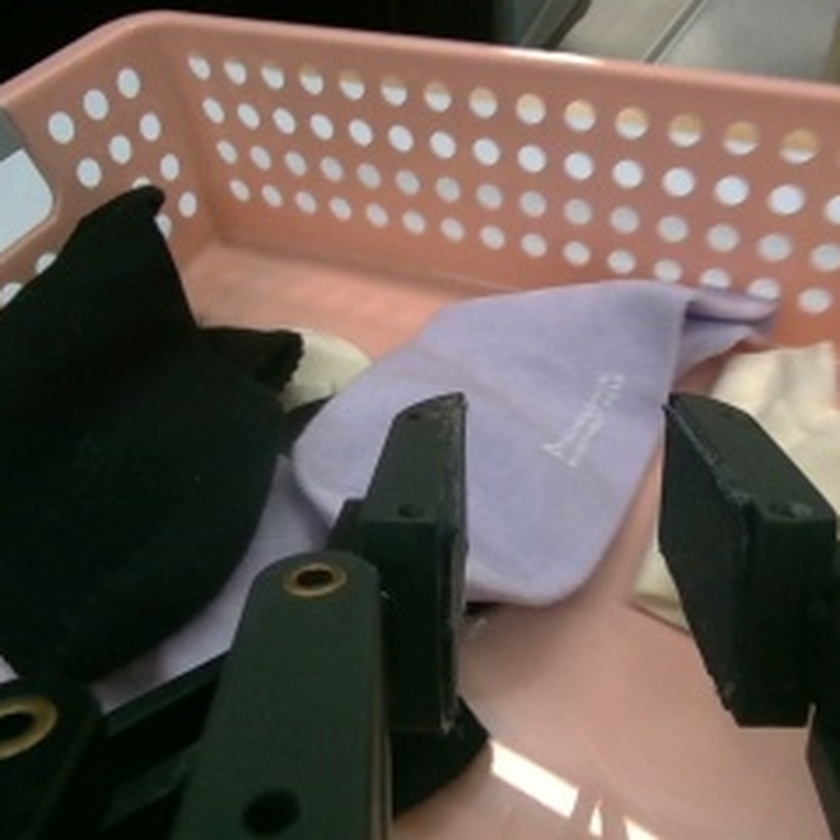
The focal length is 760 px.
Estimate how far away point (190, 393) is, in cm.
19.5
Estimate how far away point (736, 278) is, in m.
0.228
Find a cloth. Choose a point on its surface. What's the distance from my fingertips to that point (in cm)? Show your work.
Where the fingertips would meet: pixel (566, 463), depth ≈ 11.2 cm
Cloth: pixel (565, 358), depth ≈ 22.1 cm
Ahead = object depth − fingertip depth = 22.1 − 11.2 = 10.9 cm
Right of the fingertips ≈ 0.8 cm
Down from the fingertips ≈ -2.4 cm
Distance = √(ahead² + right² + down²) = √(10.9² + 0.8² + (-2.4)²) = 11.2 cm
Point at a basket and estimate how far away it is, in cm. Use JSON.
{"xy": [397, 173], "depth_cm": 25.1}
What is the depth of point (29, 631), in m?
0.161
